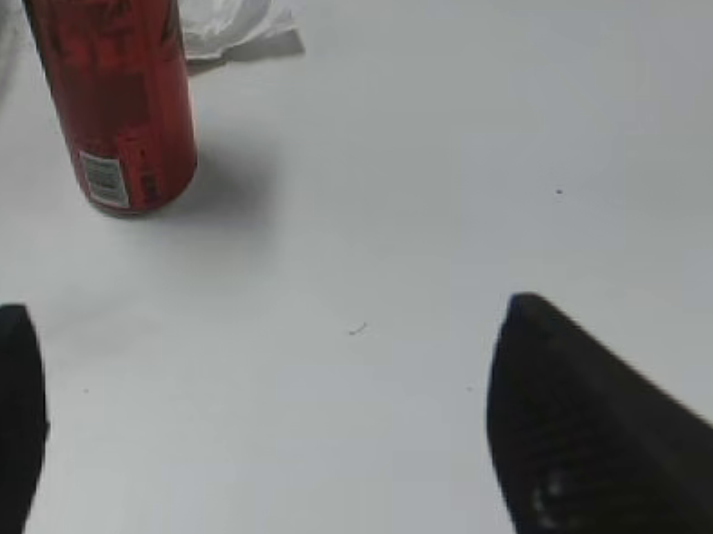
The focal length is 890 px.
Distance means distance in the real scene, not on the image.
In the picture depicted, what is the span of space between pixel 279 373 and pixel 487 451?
0.272 ft

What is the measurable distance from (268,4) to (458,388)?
218mm

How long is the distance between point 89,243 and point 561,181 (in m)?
0.214

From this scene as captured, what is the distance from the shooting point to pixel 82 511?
0.320 meters

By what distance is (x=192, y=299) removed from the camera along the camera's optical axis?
1.209 feet

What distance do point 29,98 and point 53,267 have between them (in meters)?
0.103

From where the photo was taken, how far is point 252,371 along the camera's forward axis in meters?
0.353

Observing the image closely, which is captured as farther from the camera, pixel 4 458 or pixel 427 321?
pixel 427 321

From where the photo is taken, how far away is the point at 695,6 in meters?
0.479

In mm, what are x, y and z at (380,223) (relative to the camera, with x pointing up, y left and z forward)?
(19, -11, 394)

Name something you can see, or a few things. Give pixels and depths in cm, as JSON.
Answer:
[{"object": "tall red metal cola can", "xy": [100, 37], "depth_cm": 30.0}]

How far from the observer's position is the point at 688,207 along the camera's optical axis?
0.407 meters

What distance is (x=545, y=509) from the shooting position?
0.109m

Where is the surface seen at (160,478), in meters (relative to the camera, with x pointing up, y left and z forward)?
(-0.077, 0.072, 0.328)

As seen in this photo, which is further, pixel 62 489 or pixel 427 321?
pixel 427 321

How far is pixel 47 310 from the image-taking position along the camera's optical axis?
1.188 ft

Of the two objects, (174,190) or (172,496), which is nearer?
(172,496)

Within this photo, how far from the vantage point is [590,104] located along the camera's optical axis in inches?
17.26
